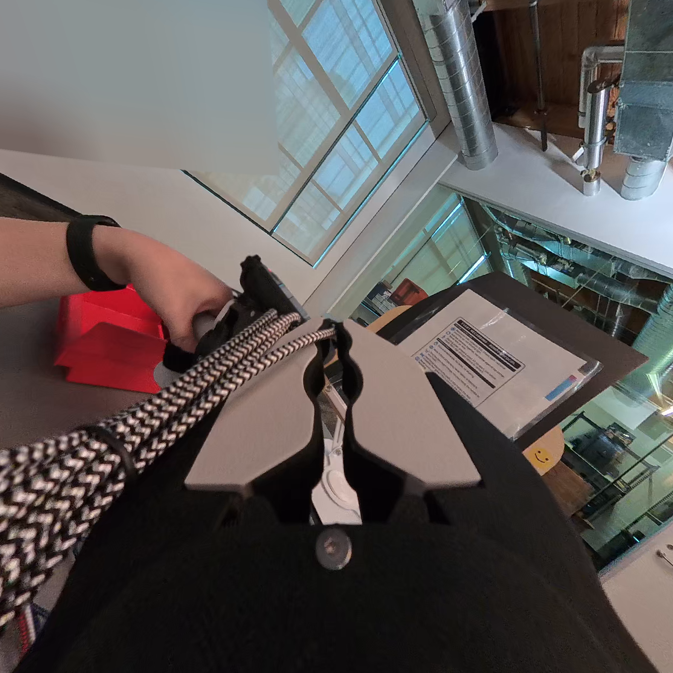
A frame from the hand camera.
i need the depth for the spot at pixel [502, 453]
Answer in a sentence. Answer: As far as I can tell, the spot at pixel [502, 453] is 0.07 metres from the camera.
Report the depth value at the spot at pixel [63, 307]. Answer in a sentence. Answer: The image puts the spot at pixel [63, 307] at a depth of 0.39 metres.
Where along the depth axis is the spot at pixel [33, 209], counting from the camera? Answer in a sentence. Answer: The spot at pixel [33, 209] lies at roughly 2.03 metres from the camera.
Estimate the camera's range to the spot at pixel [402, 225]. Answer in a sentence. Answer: The estimated depth of the spot at pixel [402, 225] from the camera is 3.43 metres.
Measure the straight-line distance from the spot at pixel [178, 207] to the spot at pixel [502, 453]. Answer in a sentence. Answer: A straight line from the spot at pixel [178, 207] to the spot at pixel [502, 453] would be 3.08 metres long.
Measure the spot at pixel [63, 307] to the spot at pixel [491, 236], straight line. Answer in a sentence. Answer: From the spot at pixel [63, 307] to the spot at pixel [491, 236] it is 5.35 metres.
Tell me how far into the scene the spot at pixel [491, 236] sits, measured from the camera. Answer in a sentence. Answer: The z-distance from the camera to the spot at pixel [491, 236] is 4.71 metres.
